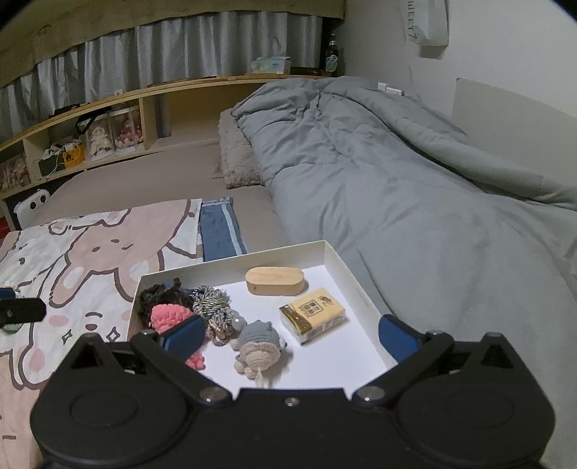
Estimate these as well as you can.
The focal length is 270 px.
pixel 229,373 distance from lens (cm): 30.0
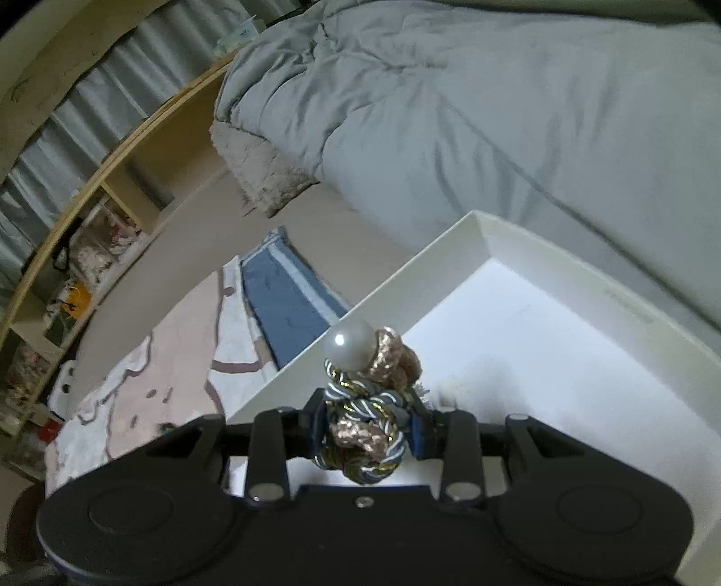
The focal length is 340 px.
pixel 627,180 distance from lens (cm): 12.7
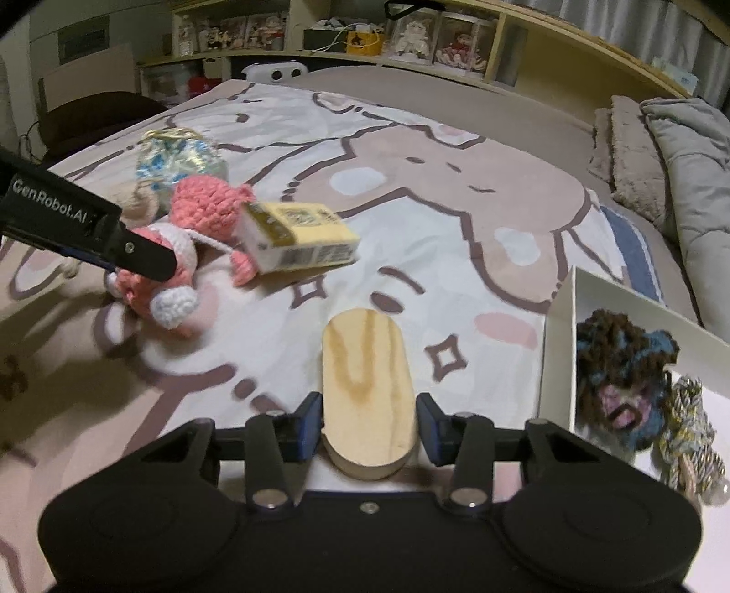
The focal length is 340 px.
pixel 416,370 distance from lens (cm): 19.6
